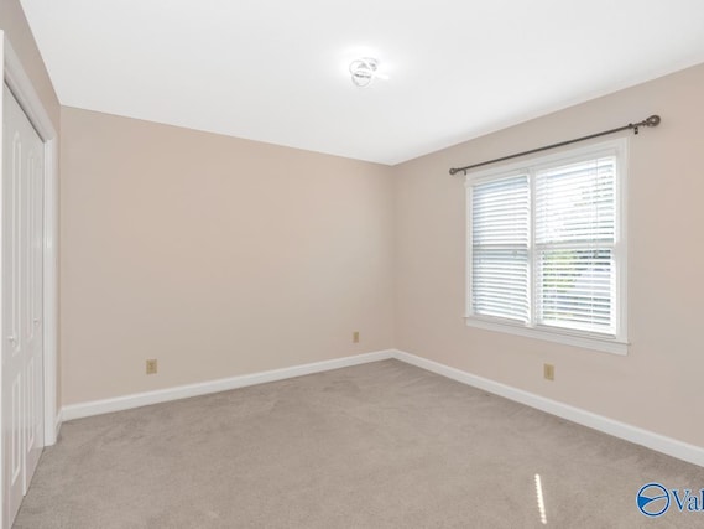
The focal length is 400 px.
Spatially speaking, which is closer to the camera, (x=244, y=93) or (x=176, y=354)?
(x=244, y=93)

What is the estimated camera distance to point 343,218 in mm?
4641

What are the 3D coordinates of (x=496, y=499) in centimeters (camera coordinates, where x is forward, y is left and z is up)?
(209, -77, -125)

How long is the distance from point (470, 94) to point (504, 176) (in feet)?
3.16

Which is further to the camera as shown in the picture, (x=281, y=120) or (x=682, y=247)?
(x=281, y=120)

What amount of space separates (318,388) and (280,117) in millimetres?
2501

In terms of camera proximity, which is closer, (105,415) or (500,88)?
(500,88)

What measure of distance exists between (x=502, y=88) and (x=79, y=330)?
3689 millimetres

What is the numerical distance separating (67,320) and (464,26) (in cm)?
346

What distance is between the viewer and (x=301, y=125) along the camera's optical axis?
360 cm

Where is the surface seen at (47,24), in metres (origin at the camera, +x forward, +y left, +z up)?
(2.13, 1.57, 1.24)

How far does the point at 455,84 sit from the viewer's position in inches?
107

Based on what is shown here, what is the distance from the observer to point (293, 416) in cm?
323

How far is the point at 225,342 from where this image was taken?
3.90 meters

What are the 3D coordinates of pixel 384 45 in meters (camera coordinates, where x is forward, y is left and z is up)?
(2.23, -0.18, 1.22)

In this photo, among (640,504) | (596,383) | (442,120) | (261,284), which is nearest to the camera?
(640,504)

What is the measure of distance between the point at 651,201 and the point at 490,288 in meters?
1.52

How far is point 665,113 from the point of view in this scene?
2511mm

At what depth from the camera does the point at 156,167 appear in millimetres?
3553

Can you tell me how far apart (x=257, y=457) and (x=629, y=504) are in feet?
6.93

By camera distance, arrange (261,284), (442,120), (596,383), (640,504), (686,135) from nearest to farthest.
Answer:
(640,504) < (686,135) < (596,383) < (442,120) < (261,284)

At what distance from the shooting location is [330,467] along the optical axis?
2.45 metres

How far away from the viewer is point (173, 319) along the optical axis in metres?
3.66
